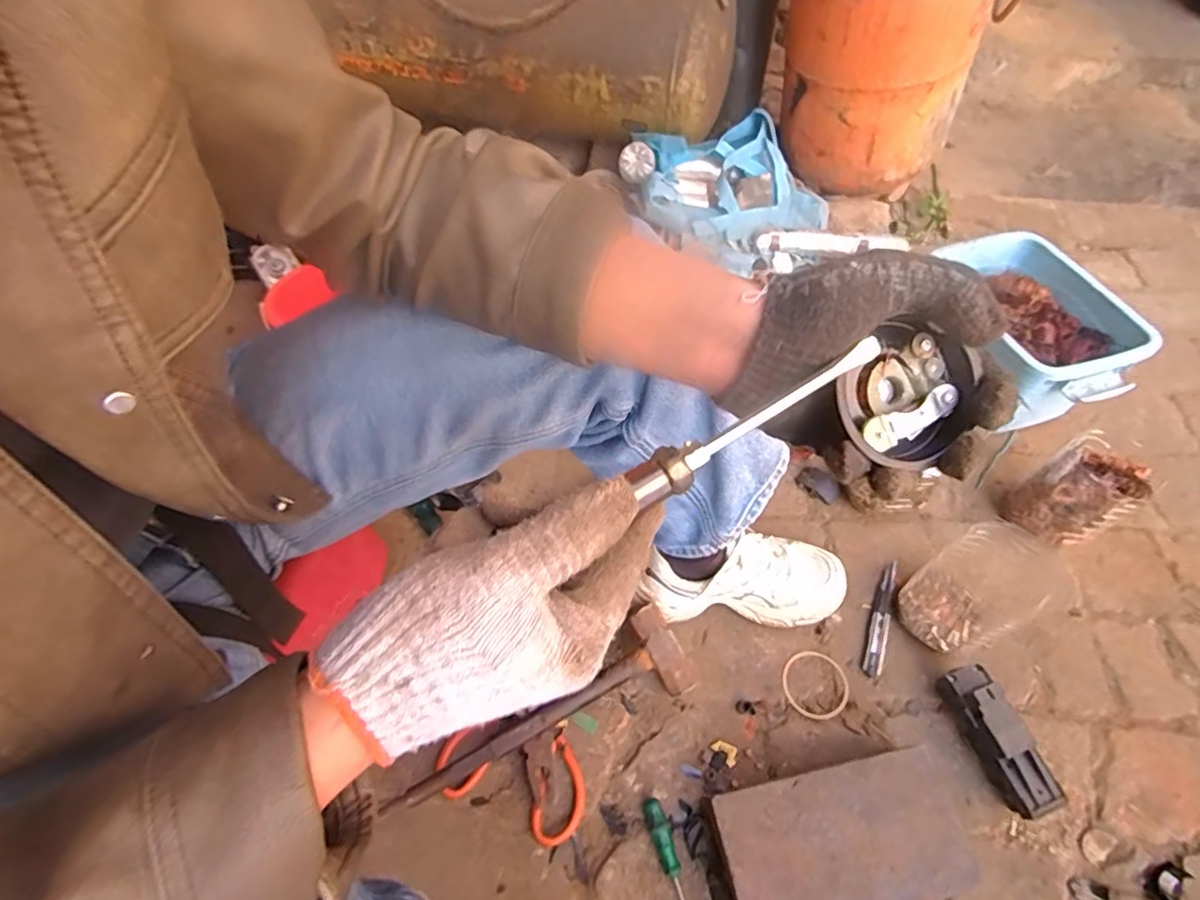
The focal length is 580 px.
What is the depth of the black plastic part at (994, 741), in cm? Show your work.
Edge pixels: (957, 667), (1044, 815)
True span parallel to the image plane ≈ 17.6 cm
Apparent span = √((1044 - 957)² + (815 - 667)²) = 172 px
Depth = focal length · true span / apparent span = 580 · 17.6 / 172 = 59.3 cm
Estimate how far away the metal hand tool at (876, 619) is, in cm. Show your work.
Edge pixels: (891, 562), (869, 678)
True span parallel to the image plane ≈ 14.0 cm
Apparent span = √((891 - 869)² + (678 - 562)²) = 118 px
Depth = focal length · true span / apparent span = 580 · 14.0 / 118 = 68.8 cm
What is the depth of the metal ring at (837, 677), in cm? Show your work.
Edge pixels: (815, 651), (815, 721)
True span parallel to the image plane ≈ 7.9 cm
Apparent span = 721 - 651 = 70 px
Depth = focal length · true span / apparent span = 580 · 7.9 / 70 = 65.5 cm
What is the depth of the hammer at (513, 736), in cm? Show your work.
Edge pixels: (382, 816), (655, 607)
True span parallel to the image plane ≈ 36.7 cm
Apparent span = √((655 - 382)² + (816 - 607)²) = 344 px
Depth = focal length · true span / apparent span = 580 · 36.7 / 344 = 61.9 cm
